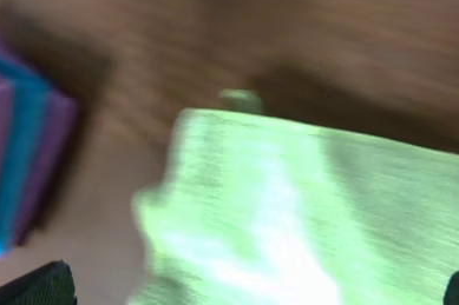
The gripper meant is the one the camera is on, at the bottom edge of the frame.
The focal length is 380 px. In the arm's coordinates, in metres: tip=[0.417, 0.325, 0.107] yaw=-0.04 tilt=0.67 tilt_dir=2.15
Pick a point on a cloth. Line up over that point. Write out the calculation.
Cloth: pixel (314, 224)
Spot straight below the gripper: (331, 255)
Gap right in the image ~ -0.007 m
Gap up in the image ~ 0.013 m
Image right, in the arm's axes = (cos(yaw), sin(yaw)) = (cos(-0.04), sin(-0.04)) = (0.999, -0.040)
Image up, in the arm's axes = (-sin(yaw), cos(yaw)) = (0.040, 0.999)
Move = gap right * image right + gap up * image up = -0.007 * (0.999, -0.040) + 0.013 * (0.040, 0.999) = (-0.006, 0.013) m
New position = tip + move = (0.417, 0.325) + (-0.006, 0.013) = (0.411, 0.338) m
Length of the move = sqrt((-0.006)**2 + 0.013**2) = 0.014 m
Lined up already (within 0.02 m)? 0.014 < 0.02, so yes
